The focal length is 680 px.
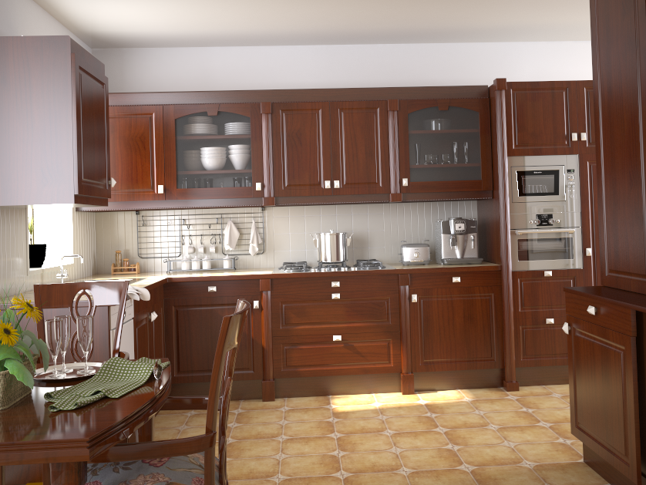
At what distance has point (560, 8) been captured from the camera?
4.22 meters

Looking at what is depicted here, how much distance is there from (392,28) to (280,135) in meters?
1.07

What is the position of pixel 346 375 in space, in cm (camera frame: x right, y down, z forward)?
(16, 87, 450)

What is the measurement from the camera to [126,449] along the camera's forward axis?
145 centimetres

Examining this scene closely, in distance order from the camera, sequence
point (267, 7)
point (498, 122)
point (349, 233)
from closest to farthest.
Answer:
point (267, 7) < point (498, 122) < point (349, 233)

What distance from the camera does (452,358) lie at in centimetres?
449

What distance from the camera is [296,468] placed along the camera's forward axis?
321 centimetres

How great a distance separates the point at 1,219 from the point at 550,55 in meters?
3.90

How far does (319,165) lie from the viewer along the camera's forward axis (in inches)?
179

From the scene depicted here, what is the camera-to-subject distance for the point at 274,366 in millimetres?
4458

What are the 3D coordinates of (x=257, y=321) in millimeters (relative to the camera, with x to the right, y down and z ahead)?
(-423, 509, 4443)

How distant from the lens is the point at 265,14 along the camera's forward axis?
4.20 m

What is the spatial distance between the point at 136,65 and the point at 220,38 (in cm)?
68

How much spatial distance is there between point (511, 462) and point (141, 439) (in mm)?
1899

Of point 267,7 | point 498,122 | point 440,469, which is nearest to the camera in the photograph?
point 440,469

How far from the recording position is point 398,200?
178 inches

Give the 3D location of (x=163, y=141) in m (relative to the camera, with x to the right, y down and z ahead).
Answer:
(-1.06, -0.67, 4.51)

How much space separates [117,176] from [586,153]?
3114 millimetres

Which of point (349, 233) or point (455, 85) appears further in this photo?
point (349, 233)

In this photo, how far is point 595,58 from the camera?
120 inches

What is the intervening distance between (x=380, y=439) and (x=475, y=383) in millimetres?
1184

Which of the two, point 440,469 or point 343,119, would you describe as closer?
point 440,469

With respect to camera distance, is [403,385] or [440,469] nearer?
[440,469]
